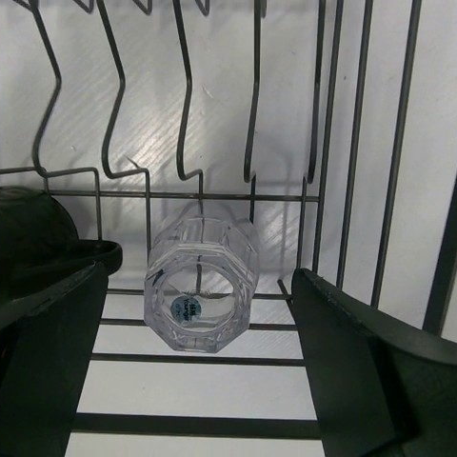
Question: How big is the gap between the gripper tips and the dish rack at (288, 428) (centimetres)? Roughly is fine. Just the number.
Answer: 7

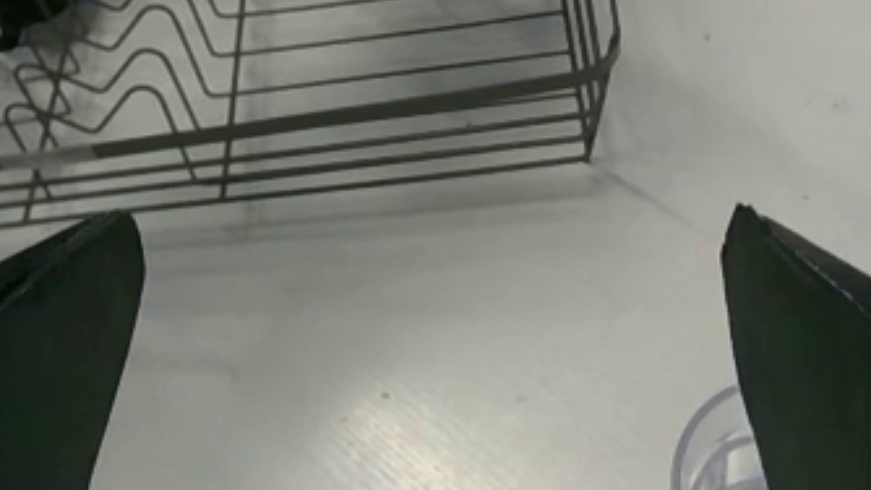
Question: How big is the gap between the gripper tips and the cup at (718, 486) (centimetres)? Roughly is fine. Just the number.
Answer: 34

